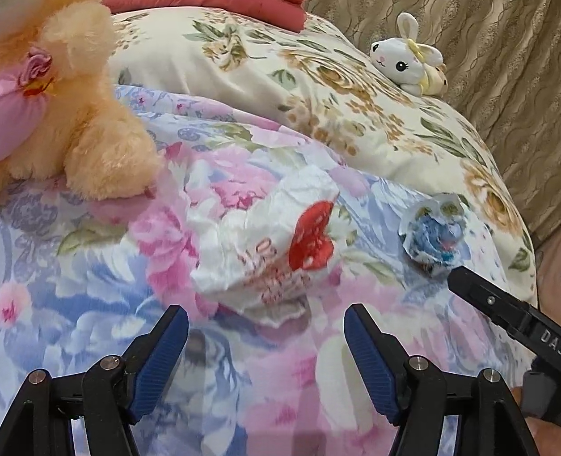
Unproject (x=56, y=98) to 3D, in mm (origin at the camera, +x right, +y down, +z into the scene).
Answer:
(-117, -71, 98)

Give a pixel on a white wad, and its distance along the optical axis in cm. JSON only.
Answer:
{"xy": [268, 247], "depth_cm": 11.0}

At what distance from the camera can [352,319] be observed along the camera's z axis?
0.357 ft

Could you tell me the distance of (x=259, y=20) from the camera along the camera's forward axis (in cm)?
50.5

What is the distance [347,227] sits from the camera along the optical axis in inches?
8.22

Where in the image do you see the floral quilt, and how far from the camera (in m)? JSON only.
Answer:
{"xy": [52, 265], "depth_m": 0.114}

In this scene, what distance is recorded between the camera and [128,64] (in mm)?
357

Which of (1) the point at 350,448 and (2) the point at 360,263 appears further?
(2) the point at 360,263

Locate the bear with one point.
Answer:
(39, 76)

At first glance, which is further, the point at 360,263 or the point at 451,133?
the point at 451,133

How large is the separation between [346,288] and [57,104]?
20.8cm

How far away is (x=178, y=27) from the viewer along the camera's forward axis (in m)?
0.365

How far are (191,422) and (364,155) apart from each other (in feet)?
1.128

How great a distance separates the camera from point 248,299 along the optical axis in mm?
116

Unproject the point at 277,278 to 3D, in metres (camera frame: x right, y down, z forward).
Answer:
(-0.001, 0.022, 0.117)

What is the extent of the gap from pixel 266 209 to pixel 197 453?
0.114 meters

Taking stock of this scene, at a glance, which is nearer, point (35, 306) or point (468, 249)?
point (35, 306)

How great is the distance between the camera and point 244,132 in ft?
0.835

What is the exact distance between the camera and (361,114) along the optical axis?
1.199 ft

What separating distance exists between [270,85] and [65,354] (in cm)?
35.9
